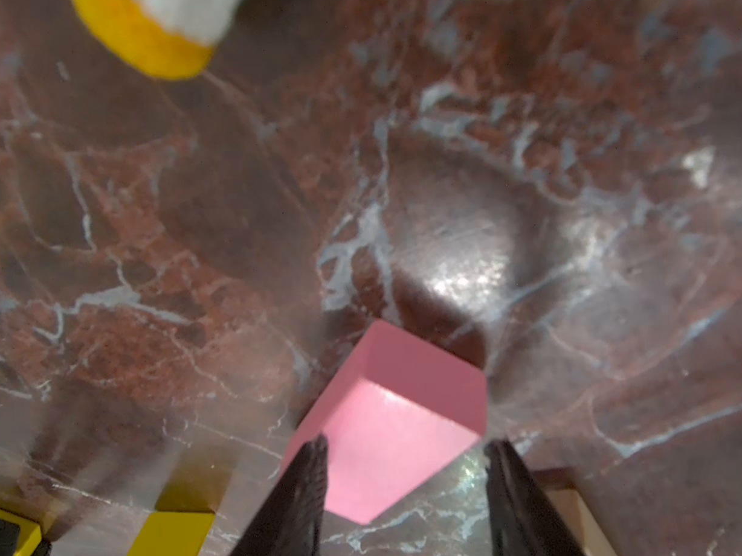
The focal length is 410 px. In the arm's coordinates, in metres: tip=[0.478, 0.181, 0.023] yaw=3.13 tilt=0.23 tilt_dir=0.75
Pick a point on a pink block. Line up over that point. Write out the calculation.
Pink block: pixel (399, 410)
Going straight down, the gripper lands at: (407, 455)
Error right in the picture ≈ -0.001 m
Error up in the picture ≈ 0.021 m
Picture right, in the arm's axes = (cos(yaw), sin(yaw)) = (cos(3.13), sin(3.13)) = (-1.000, 0.012)
Picture up, in the arm's axes = (-sin(yaw), cos(yaw)) = (-0.012, -1.000)
Move = error right * picture right + error up * picture up = -0.001 * (-1.000, 0.012) + 0.021 * (-0.012, -1.000) = (0.001, -0.021) m
New position = tip + move = (0.478, 0.181) + (0.001, -0.021) = (0.479, 0.160) m
Distance to move = sqrt(0.001^2 + (-0.021)^2) = 0.021 m
Lined up already (within 0.02 m)? 0.021 >= 0.02, so no
